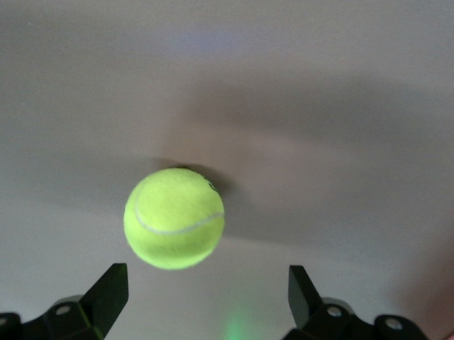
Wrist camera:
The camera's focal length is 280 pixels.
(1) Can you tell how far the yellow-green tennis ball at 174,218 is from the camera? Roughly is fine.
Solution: Depth: 15cm.
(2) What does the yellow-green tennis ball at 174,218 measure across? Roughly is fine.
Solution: Around 6cm, I'd say.
